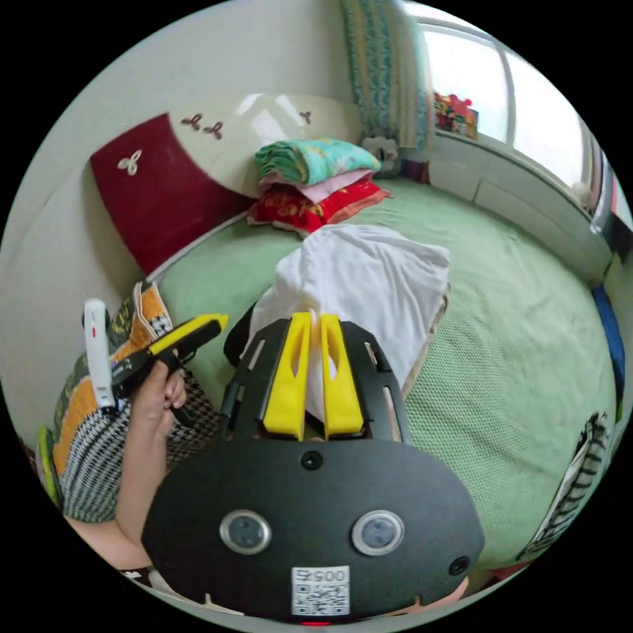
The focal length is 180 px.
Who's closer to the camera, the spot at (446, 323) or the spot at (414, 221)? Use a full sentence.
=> Between the spot at (414, 221) and the spot at (446, 323), the nearer to the camera turns out to be the spot at (446, 323).
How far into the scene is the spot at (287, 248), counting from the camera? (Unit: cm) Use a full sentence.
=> The camera sees the spot at (287, 248) at a depth of 58 cm.
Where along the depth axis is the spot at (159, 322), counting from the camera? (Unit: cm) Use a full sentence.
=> The distance between the lens and the spot at (159, 322) is 42 cm.
